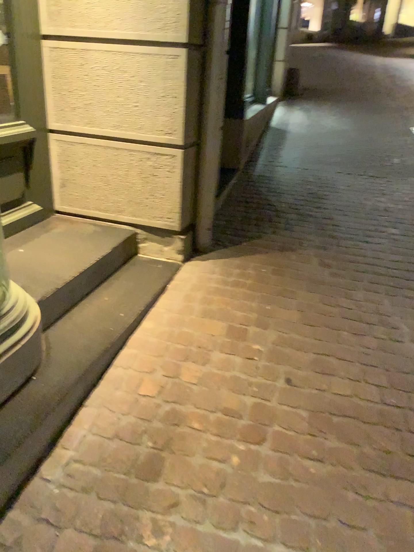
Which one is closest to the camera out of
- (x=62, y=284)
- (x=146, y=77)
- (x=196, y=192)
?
(x=62, y=284)

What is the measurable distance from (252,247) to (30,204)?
1.35 m

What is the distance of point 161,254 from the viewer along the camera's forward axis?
2.69 meters

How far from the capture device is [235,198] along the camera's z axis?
367cm

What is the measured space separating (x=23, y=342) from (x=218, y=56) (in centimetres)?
197

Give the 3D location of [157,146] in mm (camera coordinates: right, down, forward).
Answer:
(-263, -667, 2471)

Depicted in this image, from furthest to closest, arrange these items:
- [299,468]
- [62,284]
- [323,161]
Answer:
1. [323,161]
2. [62,284]
3. [299,468]

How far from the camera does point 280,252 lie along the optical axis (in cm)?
288

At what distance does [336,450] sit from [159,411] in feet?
2.10

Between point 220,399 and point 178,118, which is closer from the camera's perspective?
point 220,399

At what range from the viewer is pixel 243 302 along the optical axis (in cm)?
237

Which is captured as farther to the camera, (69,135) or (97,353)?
(69,135)

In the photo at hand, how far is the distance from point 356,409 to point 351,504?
0.42 m

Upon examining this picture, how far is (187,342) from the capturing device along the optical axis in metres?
2.05

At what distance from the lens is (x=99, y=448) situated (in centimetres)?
153

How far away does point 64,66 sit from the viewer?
2449 millimetres

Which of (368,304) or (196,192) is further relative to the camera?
(196,192)

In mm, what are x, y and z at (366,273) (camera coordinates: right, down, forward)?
(947, 23, 2699)

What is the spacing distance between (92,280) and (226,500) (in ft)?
4.22

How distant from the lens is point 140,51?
7.57 ft

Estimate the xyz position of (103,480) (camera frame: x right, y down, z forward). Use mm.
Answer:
(-320, 658, 1426)

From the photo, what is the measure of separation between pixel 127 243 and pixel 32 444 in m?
1.41

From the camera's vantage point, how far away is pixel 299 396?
5.90 feet
